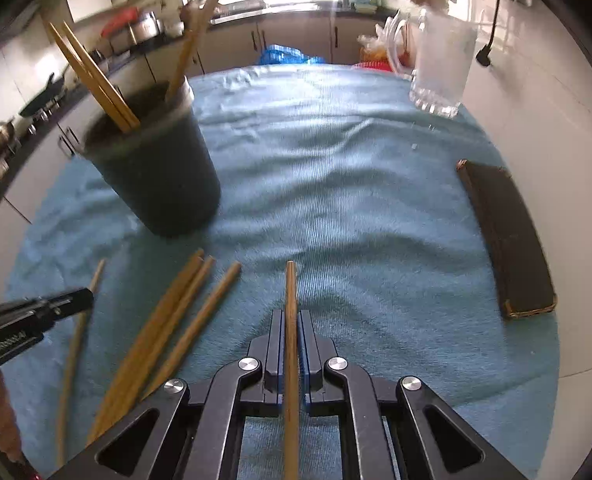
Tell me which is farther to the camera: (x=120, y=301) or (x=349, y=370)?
(x=120, y=301)

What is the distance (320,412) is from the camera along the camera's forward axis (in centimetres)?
6.4

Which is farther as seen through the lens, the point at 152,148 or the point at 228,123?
the point at 228,123

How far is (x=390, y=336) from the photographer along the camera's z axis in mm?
127

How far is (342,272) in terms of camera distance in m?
0.15

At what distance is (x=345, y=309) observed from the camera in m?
0.14

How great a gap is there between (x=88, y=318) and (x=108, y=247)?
69mm

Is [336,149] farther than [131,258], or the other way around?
[336,149]

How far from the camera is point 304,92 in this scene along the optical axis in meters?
0.29

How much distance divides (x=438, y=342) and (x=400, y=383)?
0.267ft

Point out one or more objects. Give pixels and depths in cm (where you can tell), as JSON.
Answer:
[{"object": "blue bag", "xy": [287, 55], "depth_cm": 60.3}, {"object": "dark flat case", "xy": [506, 235]}, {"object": "glass mug", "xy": [441, 63]}]

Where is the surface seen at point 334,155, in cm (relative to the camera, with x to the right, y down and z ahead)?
(3.5, -7.8, 20.9)

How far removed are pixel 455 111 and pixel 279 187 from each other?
0.968 ft

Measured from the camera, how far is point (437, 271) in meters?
0.15

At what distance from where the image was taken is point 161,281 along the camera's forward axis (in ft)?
0.50

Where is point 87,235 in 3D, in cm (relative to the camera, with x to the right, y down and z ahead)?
(-22.1, -0.9, 18.4)

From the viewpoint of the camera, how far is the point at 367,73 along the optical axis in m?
0.33

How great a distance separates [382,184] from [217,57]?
54.12 inches
